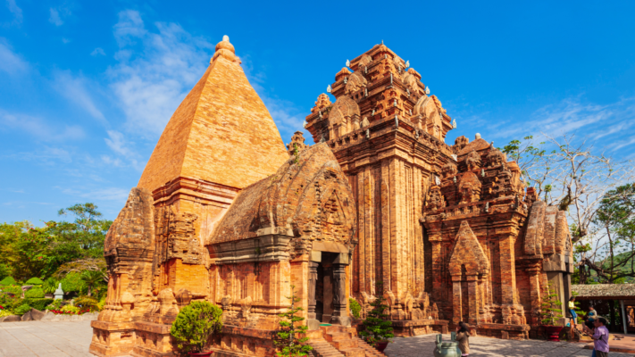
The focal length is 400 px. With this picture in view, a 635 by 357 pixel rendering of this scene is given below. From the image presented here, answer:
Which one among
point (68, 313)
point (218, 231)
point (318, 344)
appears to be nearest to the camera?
point (318, 344)

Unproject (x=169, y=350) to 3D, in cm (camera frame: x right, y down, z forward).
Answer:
(-383, 444, 1040)

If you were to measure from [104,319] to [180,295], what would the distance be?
3136 mm

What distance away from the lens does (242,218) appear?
439 inches

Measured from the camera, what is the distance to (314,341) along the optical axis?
9289mm

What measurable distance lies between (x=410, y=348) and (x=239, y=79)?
464 inches

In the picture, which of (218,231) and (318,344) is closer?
(318,344)

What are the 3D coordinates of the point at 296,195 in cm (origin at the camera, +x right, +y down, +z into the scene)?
(-54, 42, 1017)

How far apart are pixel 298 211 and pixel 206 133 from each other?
5587mm

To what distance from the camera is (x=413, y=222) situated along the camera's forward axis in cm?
1725

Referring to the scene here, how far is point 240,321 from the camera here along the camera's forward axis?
32.3ft

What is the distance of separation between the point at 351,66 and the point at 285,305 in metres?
17.8

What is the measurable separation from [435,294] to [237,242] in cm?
972

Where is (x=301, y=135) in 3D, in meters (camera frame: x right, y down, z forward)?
(-0.48, -1.31, 12.13)

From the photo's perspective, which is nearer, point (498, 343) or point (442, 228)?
point (498, 343)

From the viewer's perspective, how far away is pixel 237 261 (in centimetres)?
1072

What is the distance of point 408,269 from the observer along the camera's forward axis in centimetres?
1627

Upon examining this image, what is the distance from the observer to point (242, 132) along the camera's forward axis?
1490 centimetres

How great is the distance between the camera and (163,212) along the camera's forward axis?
12641mm

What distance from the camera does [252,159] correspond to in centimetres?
1465

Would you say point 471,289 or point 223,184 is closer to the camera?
point 223,184

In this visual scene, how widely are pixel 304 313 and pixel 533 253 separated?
401 inches

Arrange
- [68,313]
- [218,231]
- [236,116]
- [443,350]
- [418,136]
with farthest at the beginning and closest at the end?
[68,313] → [418,136] → [236,116] → [218,231] → [443,350]
